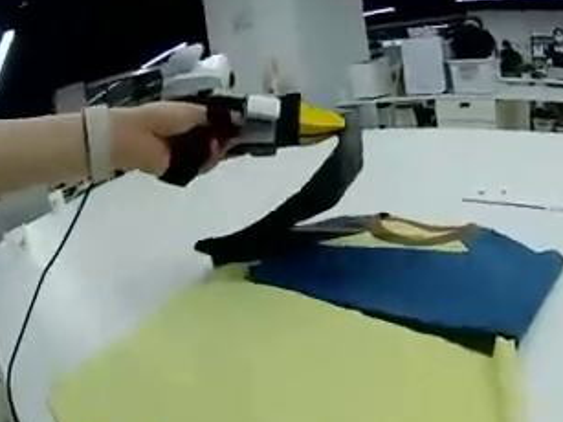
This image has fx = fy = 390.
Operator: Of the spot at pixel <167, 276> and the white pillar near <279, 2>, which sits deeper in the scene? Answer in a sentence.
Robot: Of the spot at pixel <167, 276> and the white pillar near <279, 2>, the one sitting further away is the white pillar near <279, 2>.
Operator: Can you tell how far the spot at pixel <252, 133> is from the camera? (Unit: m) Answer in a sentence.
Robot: The spot at pixel <252, 133> lies at roughly 0.355 metres from the camera.
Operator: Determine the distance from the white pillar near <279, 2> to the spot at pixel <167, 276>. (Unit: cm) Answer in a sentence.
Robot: The estimated distance from the spot at pixel <167, 276> to the white pillar near <279, 2> is 285.2 centimetres.
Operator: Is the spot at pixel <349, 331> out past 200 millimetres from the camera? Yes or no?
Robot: yes
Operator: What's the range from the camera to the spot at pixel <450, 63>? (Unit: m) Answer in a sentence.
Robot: The spot at pixel <450, 63> appears at a camera distance of 2.175 metres.
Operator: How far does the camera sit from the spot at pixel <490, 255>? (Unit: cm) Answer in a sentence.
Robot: From where the picture was taken, the spot at pixel <490, 255> is about 33.2 centimetres away.
